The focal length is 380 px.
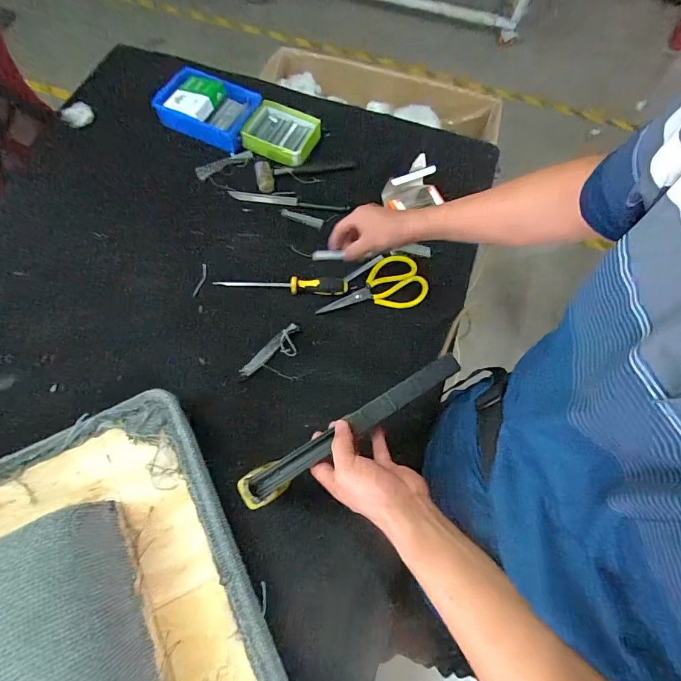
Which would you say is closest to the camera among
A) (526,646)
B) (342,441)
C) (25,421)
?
(526,646)

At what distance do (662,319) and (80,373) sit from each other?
2.483ft

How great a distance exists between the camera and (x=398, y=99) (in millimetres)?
1201

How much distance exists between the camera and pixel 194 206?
2.517ft

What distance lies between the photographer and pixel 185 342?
26.93 inches

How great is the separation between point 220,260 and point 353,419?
1.493ft

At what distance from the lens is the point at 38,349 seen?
64.2 centimetres

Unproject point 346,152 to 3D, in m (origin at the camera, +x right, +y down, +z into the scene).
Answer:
(0.013, -0.418, 0.848)

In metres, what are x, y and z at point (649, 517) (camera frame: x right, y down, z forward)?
(0.174, 0.100, 0.216)

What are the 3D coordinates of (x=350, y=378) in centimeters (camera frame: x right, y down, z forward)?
(1.8, 6.8, 67.7)

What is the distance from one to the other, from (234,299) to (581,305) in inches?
22.31

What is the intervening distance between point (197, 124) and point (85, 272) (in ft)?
1.301

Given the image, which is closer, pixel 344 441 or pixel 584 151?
pixel 344 441

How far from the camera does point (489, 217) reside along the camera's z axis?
0.515 m

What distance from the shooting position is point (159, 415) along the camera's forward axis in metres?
0.558

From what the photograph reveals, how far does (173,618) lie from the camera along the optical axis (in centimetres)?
48.3

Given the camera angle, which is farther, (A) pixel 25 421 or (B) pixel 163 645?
(A) pixel 25 421

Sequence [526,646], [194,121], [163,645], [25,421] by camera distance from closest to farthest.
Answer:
[526,646], [163,645], [25,421], [194,121]

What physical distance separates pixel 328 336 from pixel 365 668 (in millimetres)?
500

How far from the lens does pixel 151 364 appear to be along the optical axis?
65.0 cm

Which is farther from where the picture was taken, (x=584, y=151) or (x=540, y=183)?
(x=584, y=151)

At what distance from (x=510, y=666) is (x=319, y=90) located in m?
1.410

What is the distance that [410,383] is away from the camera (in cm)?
48.5
